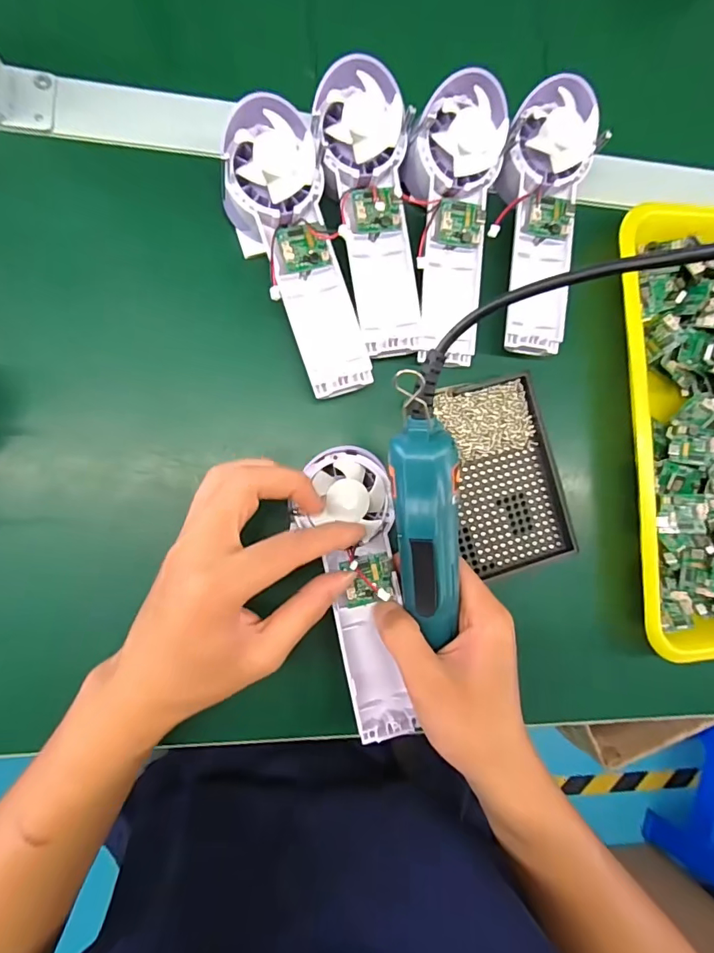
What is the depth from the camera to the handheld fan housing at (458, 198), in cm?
32.7
